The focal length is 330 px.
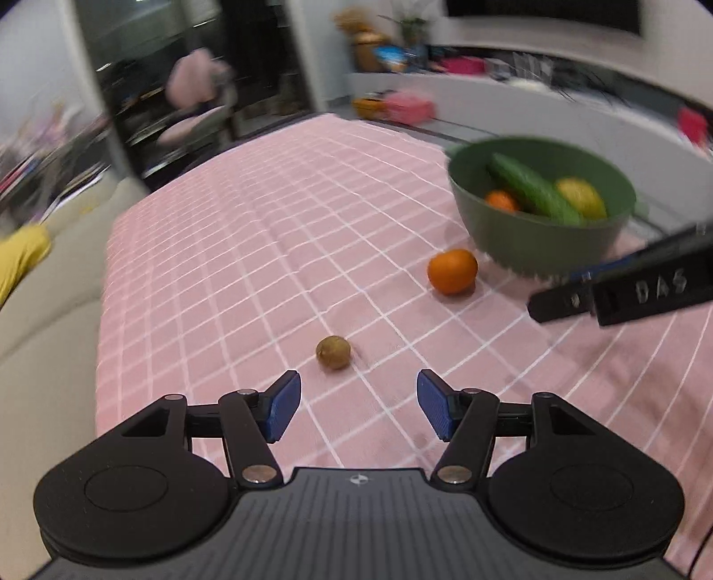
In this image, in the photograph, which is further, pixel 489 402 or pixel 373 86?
pixel 373 86

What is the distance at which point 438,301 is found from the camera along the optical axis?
0.29 metres

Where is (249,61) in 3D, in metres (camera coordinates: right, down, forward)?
(-1.239, -2.689, 2.923)

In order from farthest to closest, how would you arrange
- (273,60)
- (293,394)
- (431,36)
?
(273,60) > (431,36) > (293,394)

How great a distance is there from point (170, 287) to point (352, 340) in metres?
0.29

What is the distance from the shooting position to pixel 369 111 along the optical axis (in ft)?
6.83

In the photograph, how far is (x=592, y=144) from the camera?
42.79 inches

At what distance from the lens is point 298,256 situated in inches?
15.21

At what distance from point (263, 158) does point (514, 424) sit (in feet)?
2.49

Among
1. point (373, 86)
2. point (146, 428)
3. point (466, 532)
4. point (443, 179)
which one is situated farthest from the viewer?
point (373, 86)

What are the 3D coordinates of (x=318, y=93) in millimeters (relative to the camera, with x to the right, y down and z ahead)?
(-350, -1794, 2505)

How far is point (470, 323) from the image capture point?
0.887 feet

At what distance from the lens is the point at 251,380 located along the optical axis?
0.904 ft

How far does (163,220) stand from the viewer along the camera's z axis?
59.6 cm

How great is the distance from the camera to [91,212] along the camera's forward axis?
2.951 ft

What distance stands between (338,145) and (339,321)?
0.48 meters

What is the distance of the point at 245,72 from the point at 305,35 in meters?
1.28

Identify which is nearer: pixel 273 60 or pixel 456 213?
pixel 456 213

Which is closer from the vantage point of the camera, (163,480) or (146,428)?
(163,480)

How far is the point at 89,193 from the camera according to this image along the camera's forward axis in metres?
0.94

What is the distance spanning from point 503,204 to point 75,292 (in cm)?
75.6

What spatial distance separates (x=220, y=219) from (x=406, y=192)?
0.31 m

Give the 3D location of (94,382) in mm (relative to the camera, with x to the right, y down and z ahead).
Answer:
(-343, 106, 324)
